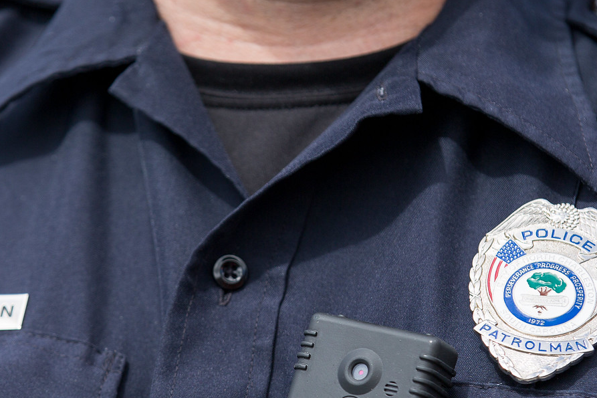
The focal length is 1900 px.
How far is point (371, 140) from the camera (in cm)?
64.6
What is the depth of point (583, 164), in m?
0.62
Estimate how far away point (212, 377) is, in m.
0.61
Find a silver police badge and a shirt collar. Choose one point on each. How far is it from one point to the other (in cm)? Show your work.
Silver police badge: pixel (547, 288), depth ≈ 59.9 cm
Shirt collar: pixel (450, 55), depth ≈ 65.0 cm
Difference across the image ≈ 8.4 cm
Depth difference = 65.0 - 59.9 = 5.1 cm
Total distance = √(difference across the image² + depth difference²) = √(8.4² + 5.1²) = 9.8 cm
